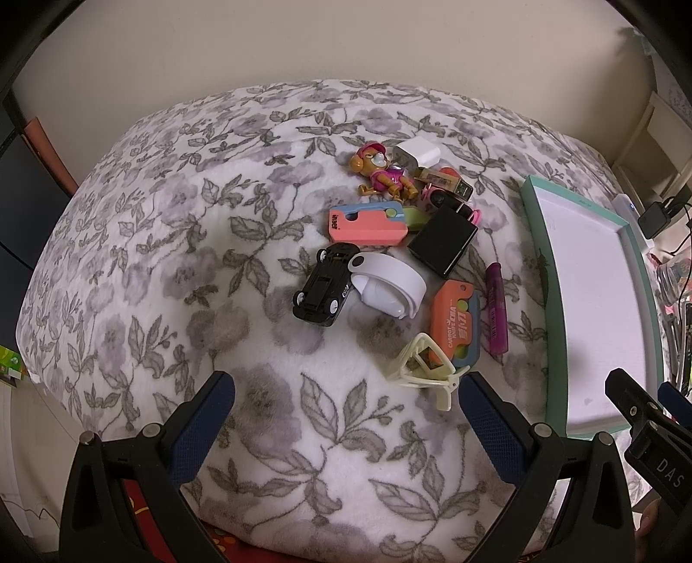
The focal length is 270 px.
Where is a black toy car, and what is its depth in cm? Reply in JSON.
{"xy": [322, 289], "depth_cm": 19.6}
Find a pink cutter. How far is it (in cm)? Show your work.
Pixel: (368, 225)
Opposite edges: (328, 229), (406, 222)
Span in the image = √((406 - 328)² + (229 - 222)²) = 78 px
Real span ≈ 7.0 cm
Depth = focal length × real span / span in the image = 270 × 7.0 / 78 = 24.2 cm
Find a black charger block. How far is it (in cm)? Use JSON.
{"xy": [442, 246], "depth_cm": 20.1}
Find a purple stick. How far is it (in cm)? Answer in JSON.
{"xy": [495, 310], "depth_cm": 19.7}
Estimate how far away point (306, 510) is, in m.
0.151
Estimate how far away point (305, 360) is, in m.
0.201
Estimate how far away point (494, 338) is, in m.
0.190
